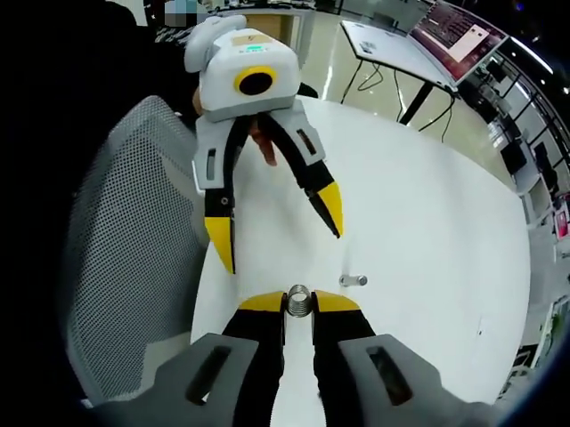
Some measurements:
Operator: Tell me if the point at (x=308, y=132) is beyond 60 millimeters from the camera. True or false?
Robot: true
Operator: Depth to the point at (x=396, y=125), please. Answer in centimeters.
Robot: about 35.9 centimeters
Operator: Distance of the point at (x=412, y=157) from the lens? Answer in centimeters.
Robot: about 32.7 centimeters
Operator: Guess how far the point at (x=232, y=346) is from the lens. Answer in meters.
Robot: about 0.050 meters
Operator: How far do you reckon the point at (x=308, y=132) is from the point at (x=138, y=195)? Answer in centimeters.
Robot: about 18.5 centimeters
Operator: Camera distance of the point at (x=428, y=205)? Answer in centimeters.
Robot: about 28.6 centimeters
